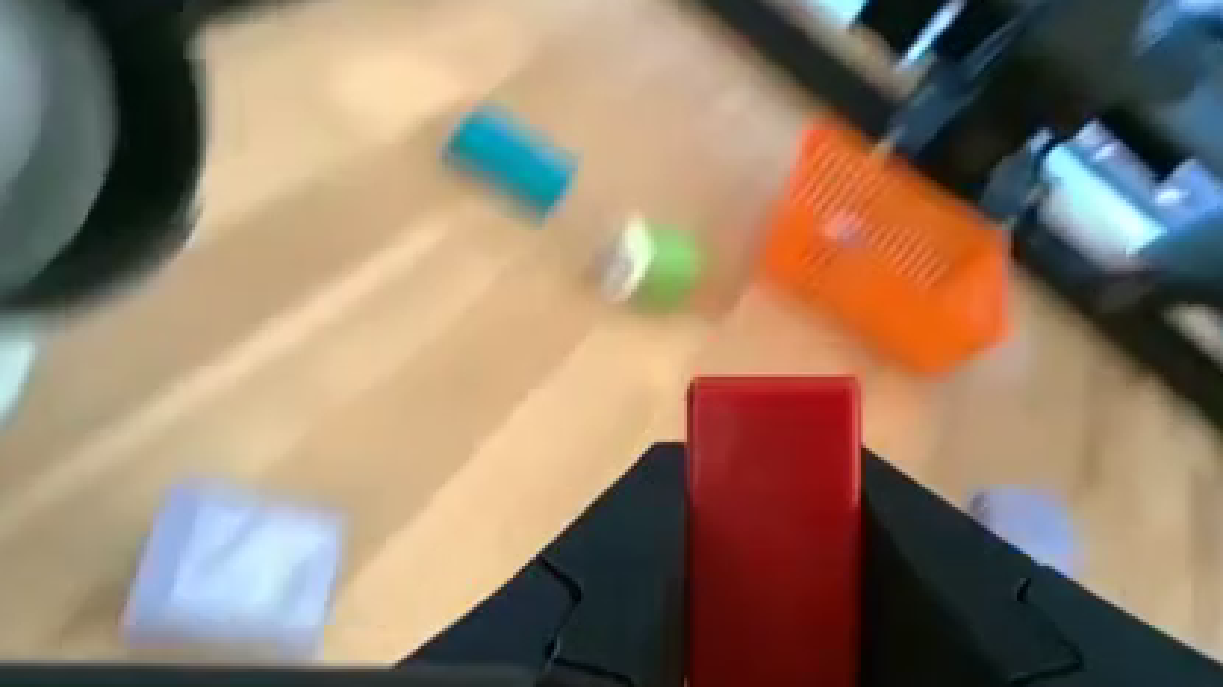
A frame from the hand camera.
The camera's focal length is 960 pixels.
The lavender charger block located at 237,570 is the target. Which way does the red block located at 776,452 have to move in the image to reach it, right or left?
Left
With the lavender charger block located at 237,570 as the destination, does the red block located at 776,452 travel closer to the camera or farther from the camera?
Farther
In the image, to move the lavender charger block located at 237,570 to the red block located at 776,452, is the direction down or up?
Up
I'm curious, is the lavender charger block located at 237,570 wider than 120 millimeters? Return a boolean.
False
